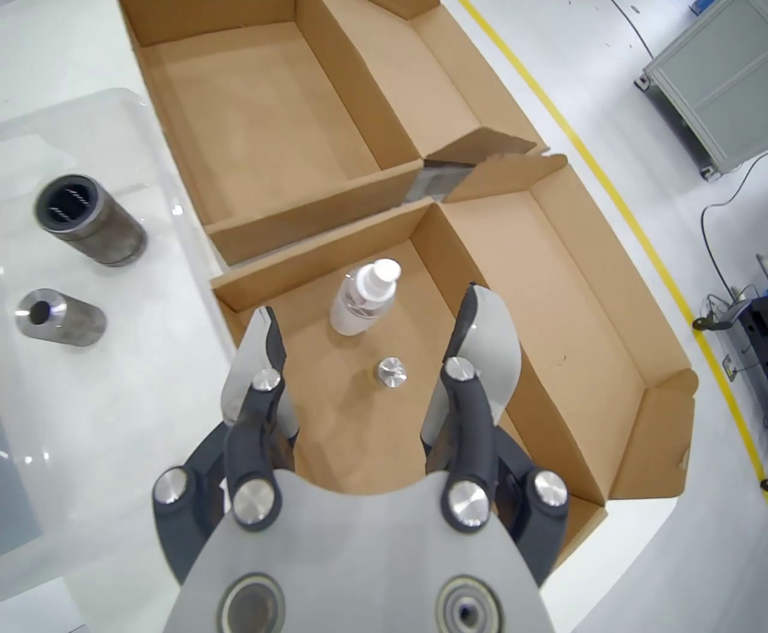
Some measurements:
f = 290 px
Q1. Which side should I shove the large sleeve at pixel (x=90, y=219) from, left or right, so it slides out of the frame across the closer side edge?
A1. right

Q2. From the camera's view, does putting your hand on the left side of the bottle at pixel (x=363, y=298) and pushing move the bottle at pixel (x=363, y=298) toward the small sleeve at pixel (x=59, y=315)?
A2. no

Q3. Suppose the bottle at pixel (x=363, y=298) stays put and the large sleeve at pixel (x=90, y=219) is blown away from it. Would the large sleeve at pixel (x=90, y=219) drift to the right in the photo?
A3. no

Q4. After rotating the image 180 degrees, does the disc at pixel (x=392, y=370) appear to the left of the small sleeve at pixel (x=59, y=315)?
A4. yes

